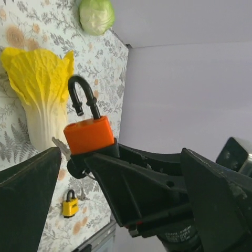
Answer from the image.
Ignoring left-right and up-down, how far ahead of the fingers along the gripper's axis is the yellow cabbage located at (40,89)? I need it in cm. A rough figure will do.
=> approx. 18 centimetres
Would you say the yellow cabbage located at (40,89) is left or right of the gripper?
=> left
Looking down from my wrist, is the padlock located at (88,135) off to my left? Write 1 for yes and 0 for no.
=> 1
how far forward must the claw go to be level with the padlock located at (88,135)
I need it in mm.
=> approx. 30 millimetres
